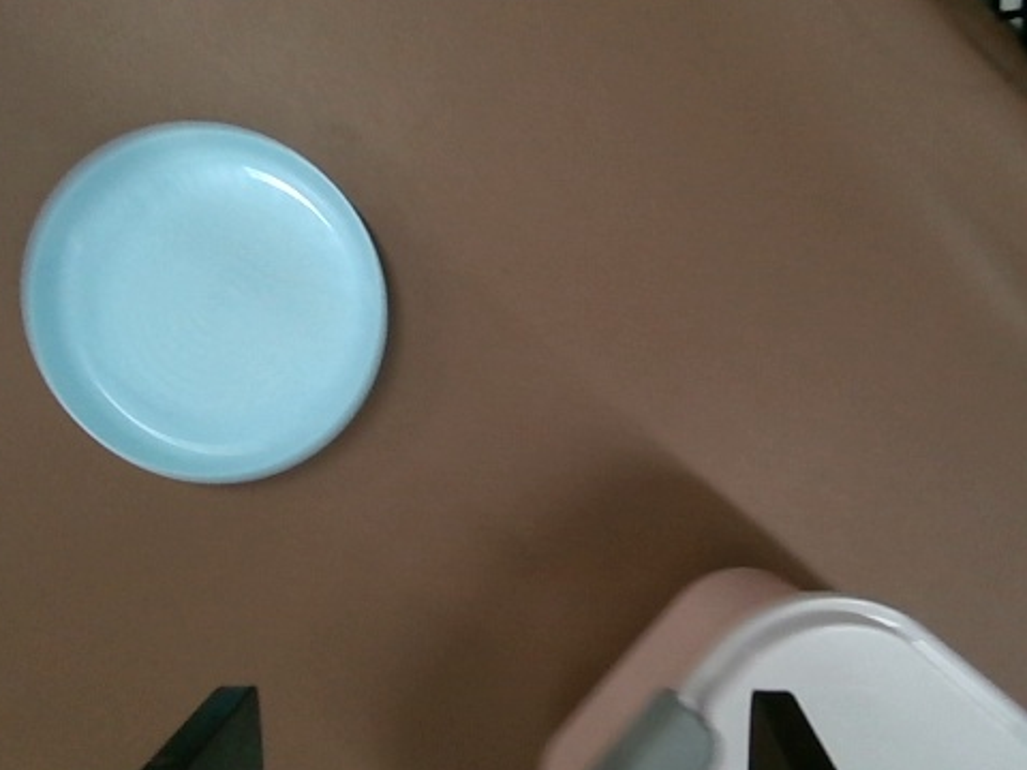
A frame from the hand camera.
width check, the round pale blue plate near <204, 304> vs 9 centimetres: is it wider -> Yes.
Depth estimate for the round pale blue plate near <204, 304>, please. -> 44.8 centimetres.
